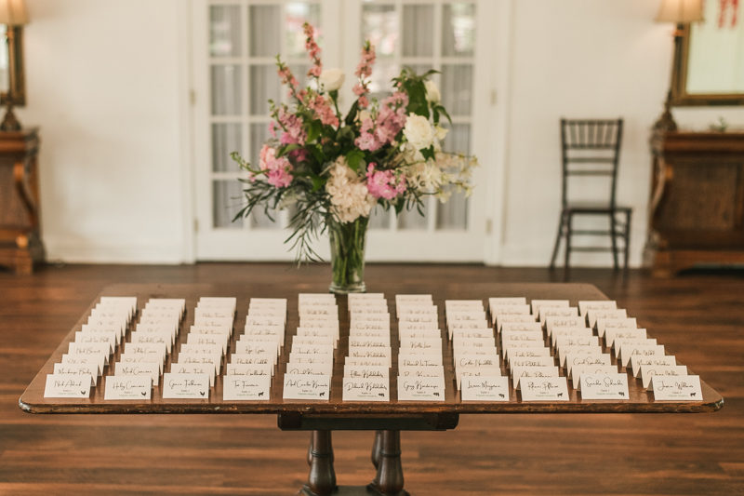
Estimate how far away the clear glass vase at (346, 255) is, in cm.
201.4
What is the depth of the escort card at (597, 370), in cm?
143.3
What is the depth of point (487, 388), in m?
1.385
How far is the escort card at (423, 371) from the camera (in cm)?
144.8
